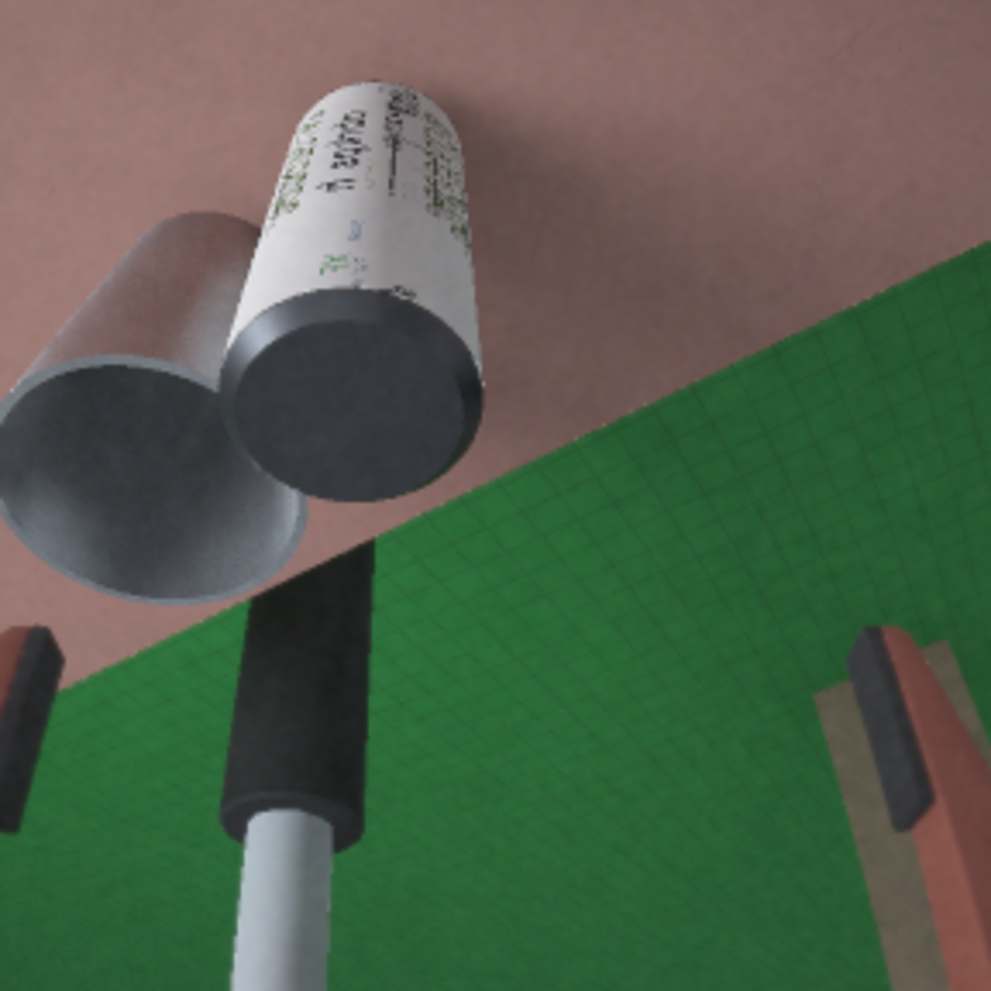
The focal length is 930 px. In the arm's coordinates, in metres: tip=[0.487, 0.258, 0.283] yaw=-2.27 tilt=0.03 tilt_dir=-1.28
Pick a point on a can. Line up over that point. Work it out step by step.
Can: pixel (359, 307)
Going straight down, the gripper lands at: (436, 59)
Offset right in the picture ≈ -0.015 m
Offset up in the picture ≈ -0.009 m
Picture right, in the arm's axes = (cos(yaw), sin(yaw)) = (cos(-2.27), sin(-2.27)) = (-0.644, -0.765)
Picture up, in the arm's axes = (-sin(yaw), cos(yaw)) = (0.765, -0.644)
Move = offset right × picture right + offset up × picture up = -0.015 × (-0.644, -0.765) + (-0.009) × (0.765, -0.644) = (0.003, 0.017) m
Target = tip + move = (0.487, 0.258) + (0.003, 0.017) = (0.490, 0.275) m
Length of the move = √(0.003² + 0.017²) = 0.017 m
Lined up before the move (within 0.02 m)? 0.017 < 0.02, so yes
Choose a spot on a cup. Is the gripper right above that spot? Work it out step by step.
Cup: pixel (146, 438)
Going straight down, the gripper lands at: (436, 59)
Offset right in the picture ≈ -0.097 m
Offset up in the picture ≈ -0.109 m
Picture right, in the arm's axes = (cos(yaw), sin(yaw)) = (cos(-2.27), sin(-2.27)) = (-0.644, -0.765)
Picture up, in the arm's axes = (-sin(yaw), cos(yaw)) = (0.765, -0.644)
Move = offset right × picture right + offset up × picture up = -0.097 × (-0.644, -0.765) + (-0.109) × (0.765, -0.644) = (-0.021, 0.144) m
Target = tip + move = (0.487, 0.258) + (-0.021, 0.144) = (0.466, 0.402) m
Length of the move = √((-0.021)² + 0.144²) = 0.146 m
Lined up (within 0.02 m)? 0.146 ≥ 0.02, so no
